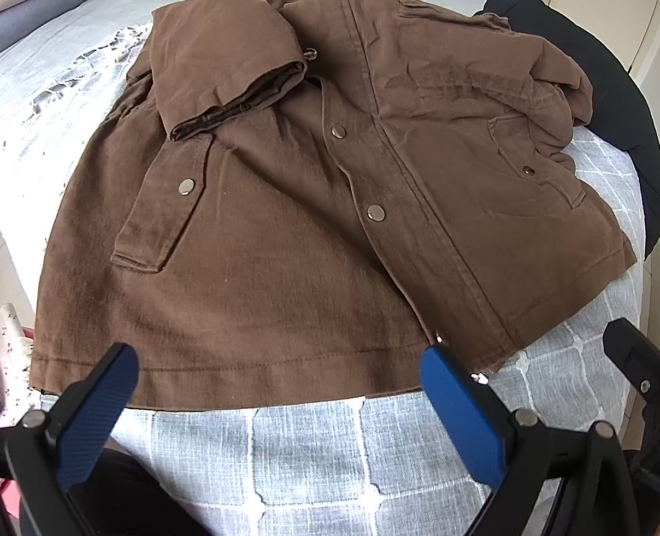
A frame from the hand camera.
**Depth to the spot at column 410, row 74, please. [cm] Return JSON.**
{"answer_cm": 28.0}

**Depth to the spot at column 227, row 42, please. [cm] Return JSON.**
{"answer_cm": 25.6}

**Depth to the spot at column 91, row 155, please. [cm] Return JSON.**
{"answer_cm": 25.7}

**Depth to the spot at column 327, row 23, please. [cm] Return JSON.**
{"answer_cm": 26.7}

**Depth to the spot at column 65, row 306, please. [cm] Return JSON.**
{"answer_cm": 19.2}

**Depth to the spot at column 420, row 176, please. [cm] Return JSON.**
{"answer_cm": 30.2}

**Let me check the distance from the spot at column 420, row 176 to the spot at column 414, row 231. [cm] Return JSON.**
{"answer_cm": 6.8}

